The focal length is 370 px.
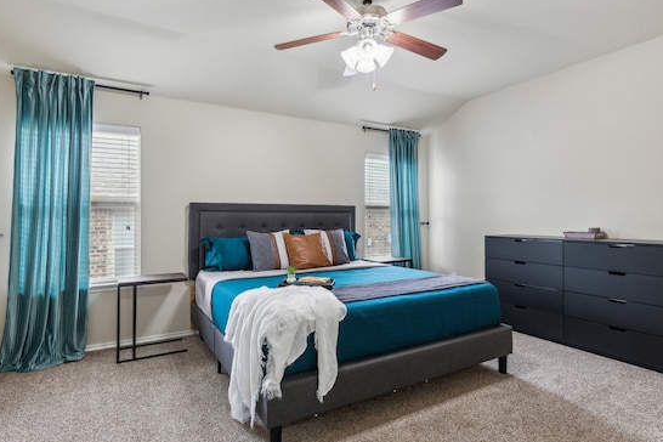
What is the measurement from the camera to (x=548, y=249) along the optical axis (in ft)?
11.6

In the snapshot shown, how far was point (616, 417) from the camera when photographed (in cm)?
222

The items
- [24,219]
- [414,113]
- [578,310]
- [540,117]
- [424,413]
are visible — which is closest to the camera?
[424,413]

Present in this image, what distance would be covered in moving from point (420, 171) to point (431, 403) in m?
3.61

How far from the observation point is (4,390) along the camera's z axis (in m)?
2.42

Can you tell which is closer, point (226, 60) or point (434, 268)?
point (226, 60)

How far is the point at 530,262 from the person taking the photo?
370cm

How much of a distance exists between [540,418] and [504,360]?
602 millimetres

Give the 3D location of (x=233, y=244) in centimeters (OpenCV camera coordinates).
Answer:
(-94, 23, 351)

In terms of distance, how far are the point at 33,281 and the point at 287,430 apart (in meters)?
2.35

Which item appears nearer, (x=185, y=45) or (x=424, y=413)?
(x=424, y=413)

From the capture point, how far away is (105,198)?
10.9 feet

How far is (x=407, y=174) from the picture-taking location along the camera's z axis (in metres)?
5.07

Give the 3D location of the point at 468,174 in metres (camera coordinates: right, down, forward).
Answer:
(1.75, -0.61, 4.82)

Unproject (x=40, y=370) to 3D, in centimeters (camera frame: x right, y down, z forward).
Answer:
(-222, 114, 273)

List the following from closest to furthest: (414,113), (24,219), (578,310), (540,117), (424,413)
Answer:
(424,413)
(24,219)
(578,310)
(540,117)
(414,113)

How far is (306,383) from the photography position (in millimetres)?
1906

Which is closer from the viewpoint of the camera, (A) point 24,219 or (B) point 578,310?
(A) point 24,219

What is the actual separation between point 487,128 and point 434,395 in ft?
10.9

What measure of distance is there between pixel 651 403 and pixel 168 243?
3.88m

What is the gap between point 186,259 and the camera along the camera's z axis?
3648mm

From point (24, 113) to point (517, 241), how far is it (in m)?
4.56

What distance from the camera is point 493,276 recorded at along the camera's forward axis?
4038 mm
